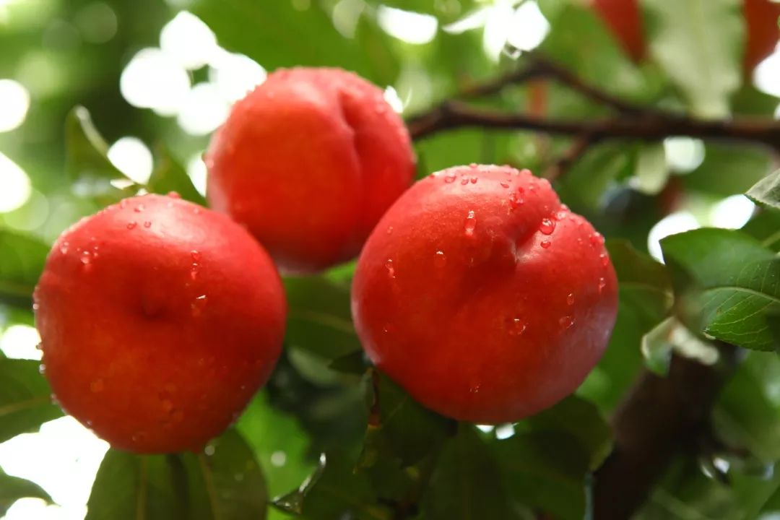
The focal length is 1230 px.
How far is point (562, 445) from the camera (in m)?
0.330
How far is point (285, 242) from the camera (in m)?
0.335
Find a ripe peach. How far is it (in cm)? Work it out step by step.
Position in the image: (485, 293)
Opposite edges: (366, 244), (604, 347)
Size in the image = sqrt((604 - 366)**2 + (347 - 244)**2) = 259 px
Real size ~ 6.1 cm
Depth = focal length * real size / size in the image = 1230 * 6.1 / 259 = 29.0 cm
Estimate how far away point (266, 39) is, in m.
0.419
